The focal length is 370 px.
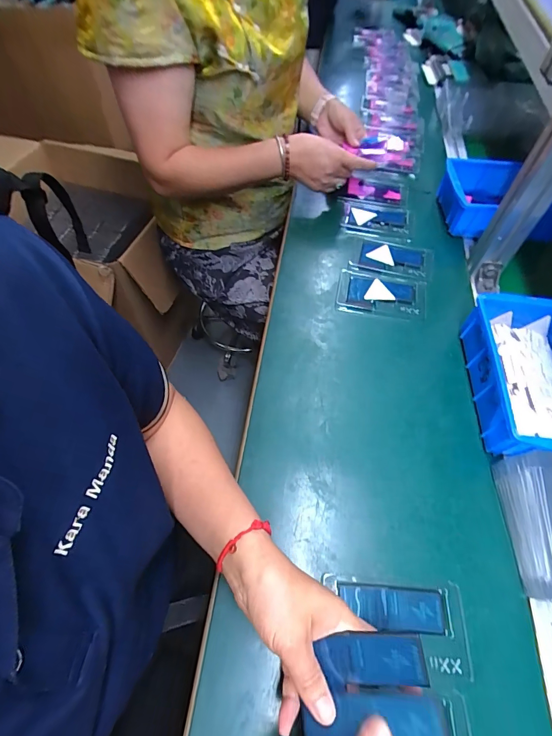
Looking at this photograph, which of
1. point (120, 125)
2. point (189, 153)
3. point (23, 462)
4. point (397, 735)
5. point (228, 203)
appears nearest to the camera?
point (23, 462)

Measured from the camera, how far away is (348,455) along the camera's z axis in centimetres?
42.5

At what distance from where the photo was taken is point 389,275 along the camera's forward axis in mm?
571

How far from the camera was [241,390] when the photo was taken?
4.155ft

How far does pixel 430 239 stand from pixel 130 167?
872mm

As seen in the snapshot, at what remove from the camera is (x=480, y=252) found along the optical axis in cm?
55.3

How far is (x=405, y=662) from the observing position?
0.256 metres

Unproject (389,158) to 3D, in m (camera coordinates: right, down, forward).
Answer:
(0.204, -0.377, 0.662)

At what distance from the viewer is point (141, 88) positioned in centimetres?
51.2

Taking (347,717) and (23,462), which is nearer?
(23,462)

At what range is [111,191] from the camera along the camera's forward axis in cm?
113.1

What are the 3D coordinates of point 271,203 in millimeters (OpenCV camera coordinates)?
(-10, -341, 760)

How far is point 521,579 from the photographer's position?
1.159ft

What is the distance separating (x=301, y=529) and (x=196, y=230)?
0.634 metres

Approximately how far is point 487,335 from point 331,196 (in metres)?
0.364

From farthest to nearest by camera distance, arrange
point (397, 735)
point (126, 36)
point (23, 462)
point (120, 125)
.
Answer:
point (120, 125), point (126, 36), point (397, 735), point (23, 462)

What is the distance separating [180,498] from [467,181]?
0.700 meters

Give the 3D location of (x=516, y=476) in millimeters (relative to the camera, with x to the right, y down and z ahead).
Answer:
(244, 110, 373)

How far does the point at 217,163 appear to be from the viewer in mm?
602

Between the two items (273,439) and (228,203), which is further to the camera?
(228,203)

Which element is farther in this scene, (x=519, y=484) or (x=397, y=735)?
(x=519, y=484)

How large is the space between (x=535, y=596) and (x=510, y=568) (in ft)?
0.102

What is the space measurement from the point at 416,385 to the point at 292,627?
311 mm
